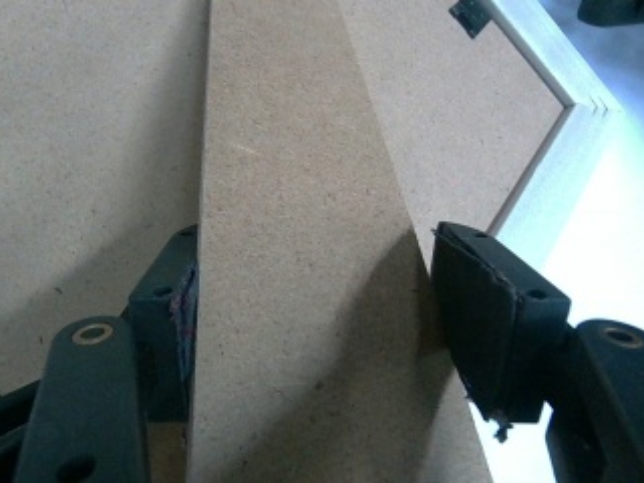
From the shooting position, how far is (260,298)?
82 mm

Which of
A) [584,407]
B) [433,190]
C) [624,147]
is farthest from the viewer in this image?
[624,147]

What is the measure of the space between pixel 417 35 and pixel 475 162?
0.06m

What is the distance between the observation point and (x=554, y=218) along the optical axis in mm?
182

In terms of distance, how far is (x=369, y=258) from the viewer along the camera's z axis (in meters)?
0.09

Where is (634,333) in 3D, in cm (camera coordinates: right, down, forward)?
(4.8, 1.4, 7.2)

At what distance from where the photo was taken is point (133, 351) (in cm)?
6.3

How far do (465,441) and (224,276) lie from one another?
0.177 feet

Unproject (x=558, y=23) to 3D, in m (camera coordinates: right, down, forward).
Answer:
(0.117, -0.109, 0.226)

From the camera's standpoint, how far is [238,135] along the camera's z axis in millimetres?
98

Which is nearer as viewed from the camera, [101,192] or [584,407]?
[584,407]

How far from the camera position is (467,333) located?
0.281 ft

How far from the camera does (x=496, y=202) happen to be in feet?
0.58

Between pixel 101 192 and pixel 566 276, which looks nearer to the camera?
pixel 101 192

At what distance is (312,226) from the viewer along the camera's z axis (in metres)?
0.09

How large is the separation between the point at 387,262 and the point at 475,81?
0.13 meters

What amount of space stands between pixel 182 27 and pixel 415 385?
117mm

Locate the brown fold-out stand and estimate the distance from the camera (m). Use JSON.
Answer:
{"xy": [304, 302], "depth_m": 0.084}
